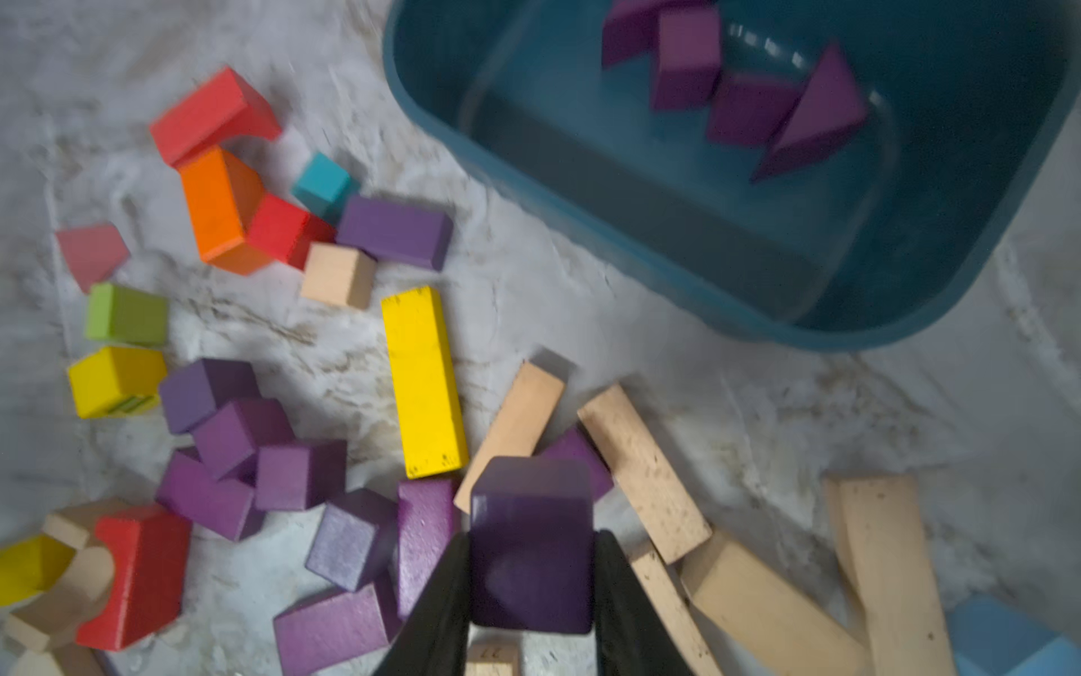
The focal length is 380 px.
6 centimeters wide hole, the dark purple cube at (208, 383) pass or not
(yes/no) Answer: yes
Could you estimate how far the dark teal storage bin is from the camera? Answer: Roughly 18.8 centimeters.
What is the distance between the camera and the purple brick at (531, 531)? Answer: Roughly 8.9 centimeters from the viewpoint.
